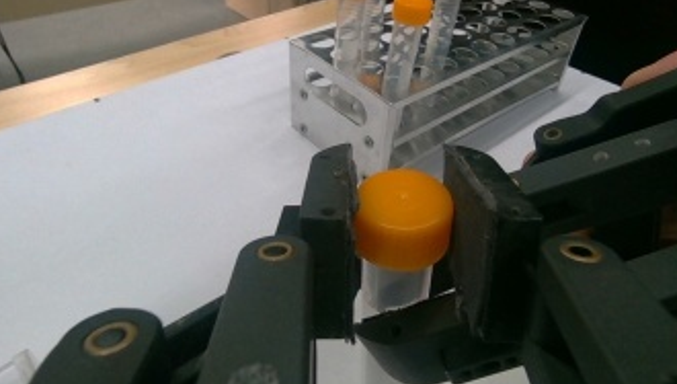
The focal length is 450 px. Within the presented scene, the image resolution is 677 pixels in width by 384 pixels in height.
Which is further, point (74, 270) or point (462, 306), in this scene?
point (74, 270)

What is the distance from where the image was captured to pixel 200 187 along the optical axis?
0.302 m

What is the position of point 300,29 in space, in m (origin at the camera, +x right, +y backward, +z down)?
(-0.046, -0.538, -0.198)

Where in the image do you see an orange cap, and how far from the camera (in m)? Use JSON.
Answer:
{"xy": [405, 218], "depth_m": 0.094}

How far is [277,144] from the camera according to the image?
340mm

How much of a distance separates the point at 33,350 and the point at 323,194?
0.206 meters

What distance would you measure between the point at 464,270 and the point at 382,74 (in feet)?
0.684

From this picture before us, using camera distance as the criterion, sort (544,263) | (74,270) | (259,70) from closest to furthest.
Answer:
1. (544,263)
2. (74,270)
3. (259,70)

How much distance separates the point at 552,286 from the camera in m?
0.066

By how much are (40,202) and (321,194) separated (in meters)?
0.273

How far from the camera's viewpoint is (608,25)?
880mm

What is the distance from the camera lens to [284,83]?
0.405 metres

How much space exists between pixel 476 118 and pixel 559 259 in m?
0.286

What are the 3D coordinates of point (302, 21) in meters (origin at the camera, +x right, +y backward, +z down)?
(-0.045, -0.560, -0.217)

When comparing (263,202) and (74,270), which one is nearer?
(74,270)

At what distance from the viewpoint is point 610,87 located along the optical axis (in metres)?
0.430

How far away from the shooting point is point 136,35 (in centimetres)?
197.0

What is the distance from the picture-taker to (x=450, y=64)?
0.966ft
